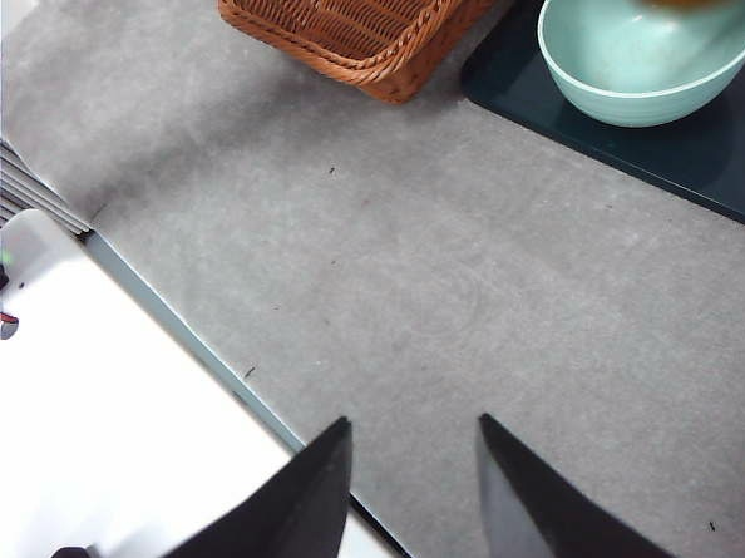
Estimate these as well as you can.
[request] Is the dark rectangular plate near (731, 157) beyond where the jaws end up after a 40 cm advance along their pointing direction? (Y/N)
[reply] N
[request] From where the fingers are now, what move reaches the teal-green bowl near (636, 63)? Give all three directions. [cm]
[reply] 14.5 cm to the right, 8.2 cm up and 29.3 cm forward, gripper frame.
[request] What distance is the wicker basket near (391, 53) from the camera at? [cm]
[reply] Around 35.5 cm.
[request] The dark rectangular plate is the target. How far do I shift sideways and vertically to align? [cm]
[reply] Needs 18.4 cm to the right and 3.0 cm up to point at the dark rectangular plate.
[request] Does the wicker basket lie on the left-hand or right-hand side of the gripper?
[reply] For the wicker basket, it's left.
